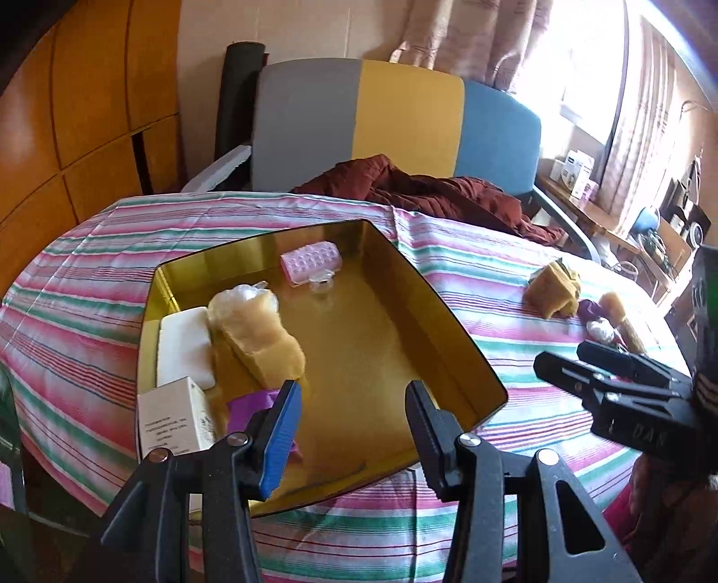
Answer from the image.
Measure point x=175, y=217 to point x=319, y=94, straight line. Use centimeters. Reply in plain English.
Close to 69.5 cm.
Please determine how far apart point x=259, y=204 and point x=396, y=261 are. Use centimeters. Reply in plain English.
About 31.2 cm apart.
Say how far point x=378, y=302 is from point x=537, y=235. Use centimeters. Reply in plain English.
approx 50.2 cm
